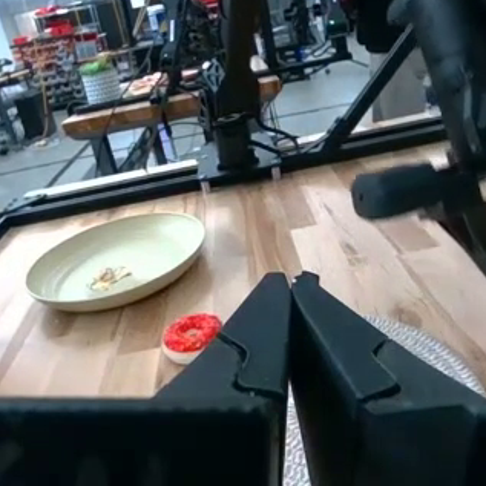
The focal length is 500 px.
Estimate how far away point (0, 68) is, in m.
4.058
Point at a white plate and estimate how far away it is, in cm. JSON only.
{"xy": [147, 243], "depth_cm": 62.3}
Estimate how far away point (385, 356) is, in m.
0.069
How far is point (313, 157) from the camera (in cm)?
80.0
